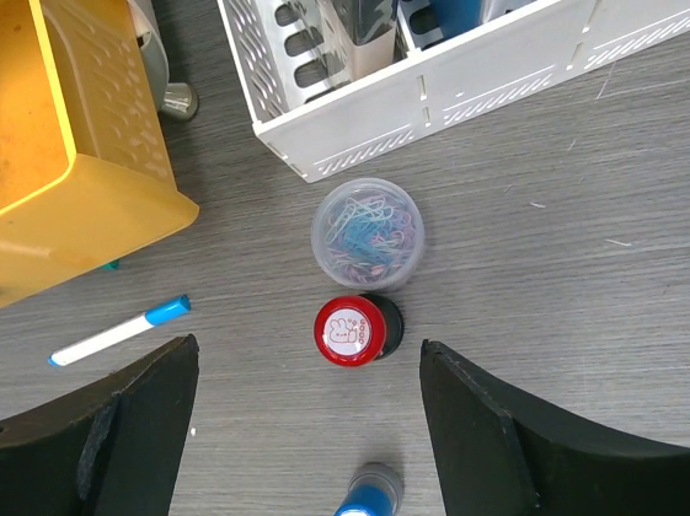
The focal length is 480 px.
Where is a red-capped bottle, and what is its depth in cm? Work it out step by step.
Pixel: (359, 328)
Edges: (353, 294), (365, 363)
Size in the image = sqrt((365 - 353)**2 + (363 - 294)**2) = 70 px
Real size ~ 3.4 cm
Depth = focal length * real size / size in the image = 480 * 3.4 / 70 = 23.3 cm
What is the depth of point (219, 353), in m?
0.332
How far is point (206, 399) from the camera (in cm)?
33.3
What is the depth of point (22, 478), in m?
0.063
